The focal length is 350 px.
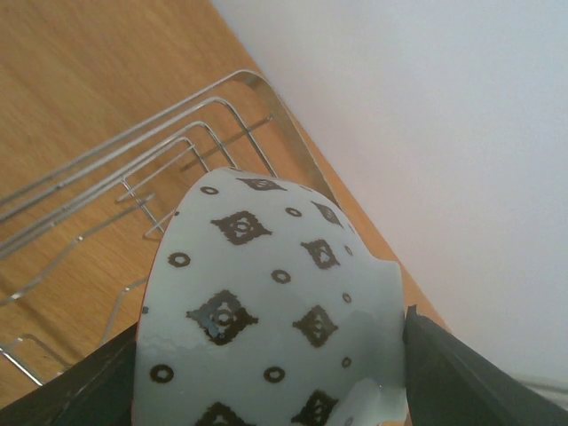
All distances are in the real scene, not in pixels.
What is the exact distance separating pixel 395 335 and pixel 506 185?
13.08 inches

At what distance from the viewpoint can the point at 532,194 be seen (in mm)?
344

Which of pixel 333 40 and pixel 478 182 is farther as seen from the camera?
pixel 478 182

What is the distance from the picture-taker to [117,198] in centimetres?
25.7

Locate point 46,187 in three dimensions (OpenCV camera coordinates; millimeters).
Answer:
(-154, -15, 227)

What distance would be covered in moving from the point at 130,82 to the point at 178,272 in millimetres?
250

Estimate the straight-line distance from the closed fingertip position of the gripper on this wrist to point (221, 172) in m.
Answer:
0.051

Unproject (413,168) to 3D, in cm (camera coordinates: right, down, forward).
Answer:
(14.6, -4.7, 38.6)

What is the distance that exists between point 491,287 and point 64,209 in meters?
0.504

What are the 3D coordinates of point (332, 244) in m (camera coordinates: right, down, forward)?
(0.013, 0.009, 0.091)

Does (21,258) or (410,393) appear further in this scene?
(21,258)

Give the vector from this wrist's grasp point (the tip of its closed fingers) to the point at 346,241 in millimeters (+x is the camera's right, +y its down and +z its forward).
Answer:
(17, -25, 1)

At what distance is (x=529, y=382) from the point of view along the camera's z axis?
1.930ft

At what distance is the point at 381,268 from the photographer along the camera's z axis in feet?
0.327

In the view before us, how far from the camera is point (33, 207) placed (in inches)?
8.69

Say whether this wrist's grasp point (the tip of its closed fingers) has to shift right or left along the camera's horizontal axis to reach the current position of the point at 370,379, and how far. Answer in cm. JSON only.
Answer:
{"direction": "right", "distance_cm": 2.1}

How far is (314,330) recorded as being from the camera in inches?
3.03

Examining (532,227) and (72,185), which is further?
(532,227)

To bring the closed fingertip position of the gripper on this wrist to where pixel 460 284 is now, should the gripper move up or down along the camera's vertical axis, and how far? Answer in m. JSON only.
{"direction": "down", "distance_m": 0.072}

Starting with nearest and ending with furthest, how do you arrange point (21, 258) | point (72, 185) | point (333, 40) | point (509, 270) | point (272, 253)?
point (272, 253) → point (21, 258) → point (72, 185) → point (333, 40) → point (509, 270)

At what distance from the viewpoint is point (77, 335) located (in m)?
0.227

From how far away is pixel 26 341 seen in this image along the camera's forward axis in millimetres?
209

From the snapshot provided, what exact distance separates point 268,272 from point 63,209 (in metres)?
0.206

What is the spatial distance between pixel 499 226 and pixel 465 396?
1.289 feet

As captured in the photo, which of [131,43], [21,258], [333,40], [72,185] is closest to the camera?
[21,258]

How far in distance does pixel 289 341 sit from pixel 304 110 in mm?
351

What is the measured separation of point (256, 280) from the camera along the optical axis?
0.078m
